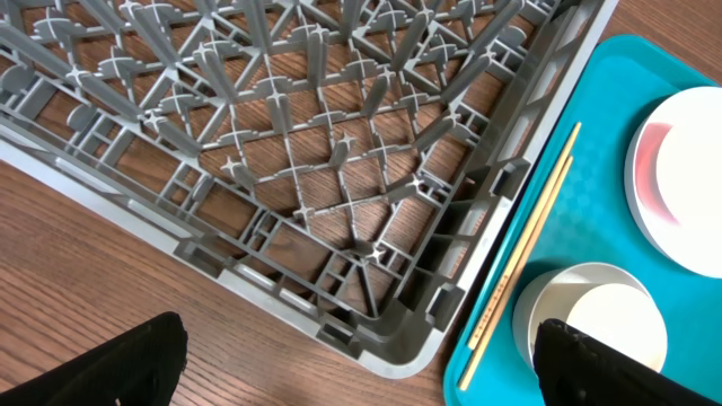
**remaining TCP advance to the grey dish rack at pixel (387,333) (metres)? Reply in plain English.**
Only counting the approach direction, the grey dish rack at pixel (387,333) is forward of the fingertip plane by 0.131 metres.

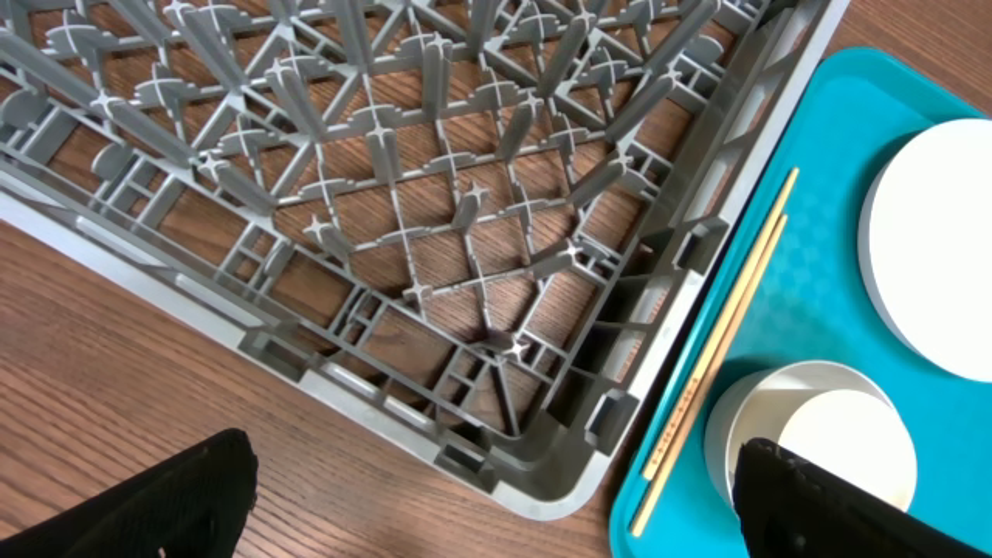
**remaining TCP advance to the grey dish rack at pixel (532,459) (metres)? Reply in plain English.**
Only counting the approach direction, the grey dish rack at pixel (532,459) is forward of the fingertip plane by 0.129 metres.

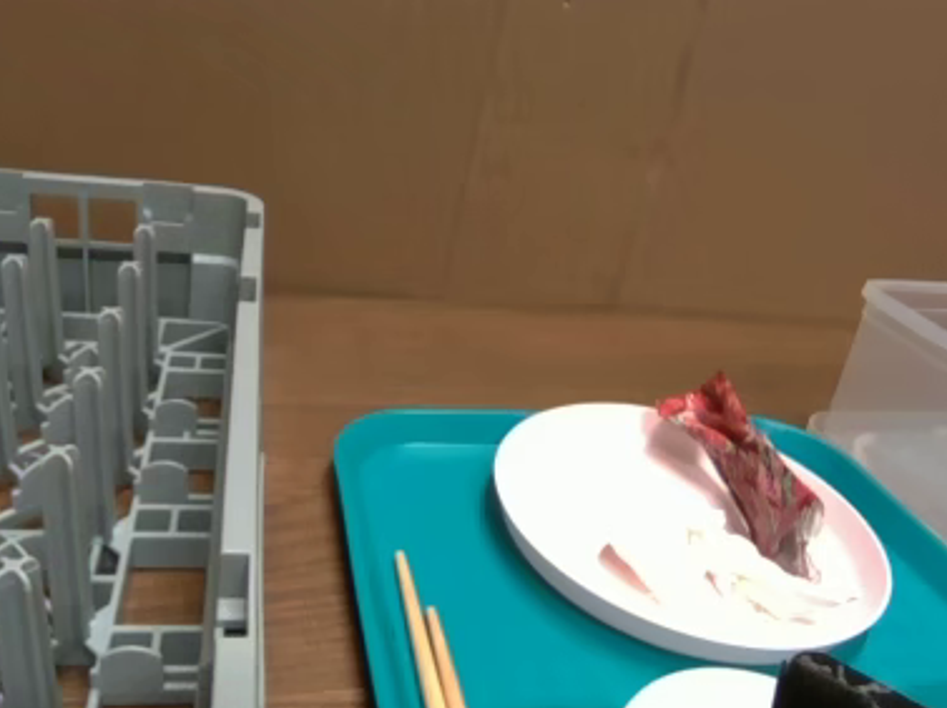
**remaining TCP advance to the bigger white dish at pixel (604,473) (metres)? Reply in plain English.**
Only counting the approach direction, the bigger white dish at pixel (604,473) is forward of the fingertip plane by 0.302 metres.

